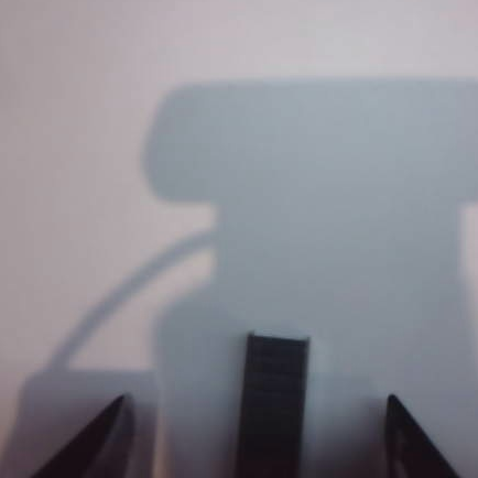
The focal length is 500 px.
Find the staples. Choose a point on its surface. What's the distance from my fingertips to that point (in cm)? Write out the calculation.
Where the fingertips would meet: pixel (258, 407), depth ≈ 9.6 cm
Staples: pixel (272, 401), depth ≈ 9.8 cm
Forward = object depth − fingertip depth = 9.8 − 9.6 = 0.2 cm
Right of the fingertips ≈ 0.3 cm
Down from the fingertips ≈ 0.0 cm
Total distance = √(forward² + right² + down²) = √(0.2² + 0.3² + 0.0²) = 0.4 cm
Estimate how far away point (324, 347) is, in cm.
10.4
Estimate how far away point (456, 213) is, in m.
0.103
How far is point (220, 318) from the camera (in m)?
0.106
